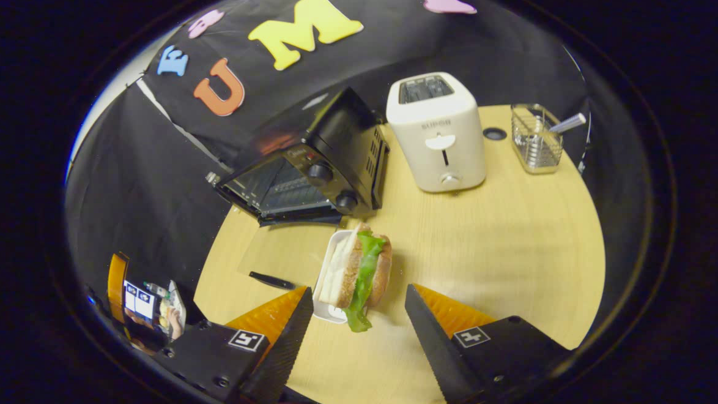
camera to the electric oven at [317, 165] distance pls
9.8 in
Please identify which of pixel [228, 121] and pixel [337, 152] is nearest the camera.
Pixel [337, 152]
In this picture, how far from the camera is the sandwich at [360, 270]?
6.9 in
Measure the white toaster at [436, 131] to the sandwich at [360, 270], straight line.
8.4 in
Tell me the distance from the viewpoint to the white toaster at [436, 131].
9.1 in
